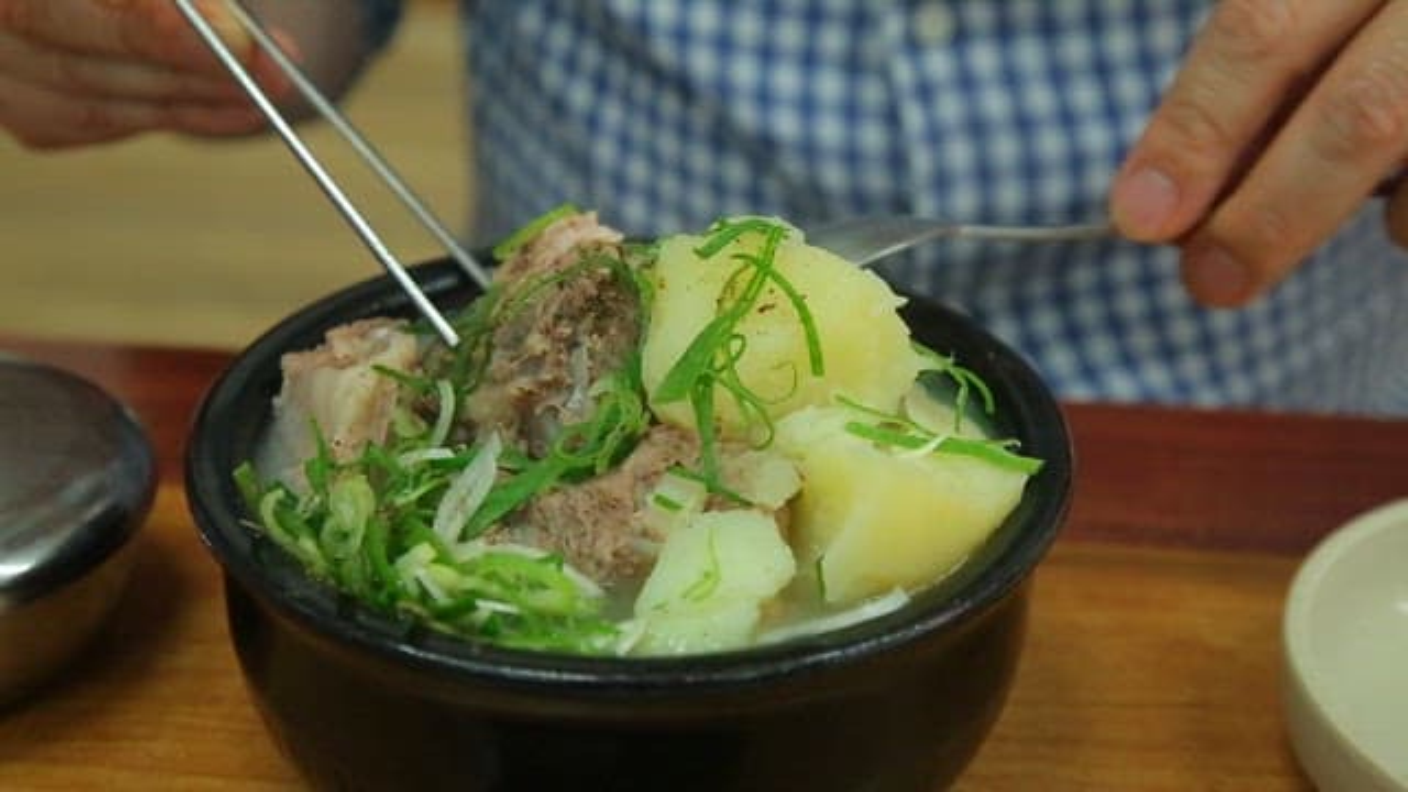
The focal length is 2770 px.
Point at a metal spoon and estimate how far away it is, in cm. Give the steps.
Location: (929, 229)
Edges: (808, 238), (1114, 229)
Apparent size = √((1114 - 808)² + (238 - 229)²) = 306 px
Physical size ≈ 7.0 cm
Distance = focal length · physical size / apparent size = 2770 · 7.0 / 306 = 63.4 cm
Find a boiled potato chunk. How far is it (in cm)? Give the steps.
Location: (779, 328)
Edges: (652, 311), (918, 357)
Apparent size = √((918 - 652)² + (357 - 311)²) = 270 px
Physical size ≈ 5.2 cm
Distance = focal length · physical size / apparent size = 2770 · 5.2 / 270 = 53.3 cm
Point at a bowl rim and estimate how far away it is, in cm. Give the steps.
Location: (608, 669)
Edges: (192, 504), (1037, 557)
Apparent size = √((1037 - 192)² + (557 - 504)²) = 847 px
Physical size ≈ 15.3 cm
Distance = focal length · physical size / apparent size = 2770 · 15.3 / 847 = 50.0 cm
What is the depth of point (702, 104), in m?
0.762
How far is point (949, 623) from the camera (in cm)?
49.6
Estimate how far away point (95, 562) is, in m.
0.576
